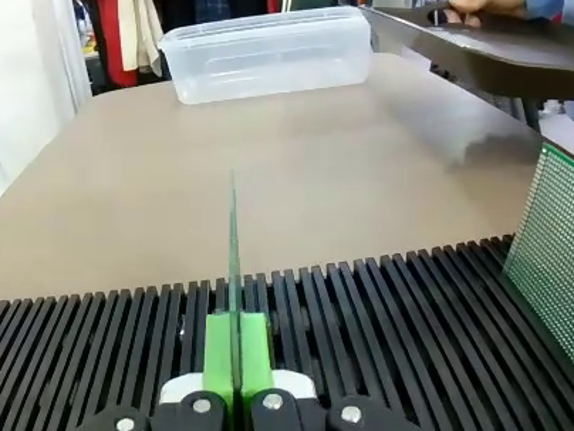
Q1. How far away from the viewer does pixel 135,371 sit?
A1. approximately 22.3 centimeters

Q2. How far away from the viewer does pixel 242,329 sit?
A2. approximately 13.8 centimeters

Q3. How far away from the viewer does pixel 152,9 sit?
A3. approximately 184.7 centimeters

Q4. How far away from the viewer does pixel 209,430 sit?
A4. approximately 9.7 centimeters

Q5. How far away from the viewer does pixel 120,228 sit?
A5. approximately 40.3 centimeters

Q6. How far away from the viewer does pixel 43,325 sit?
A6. approximately 25.8 centimeters

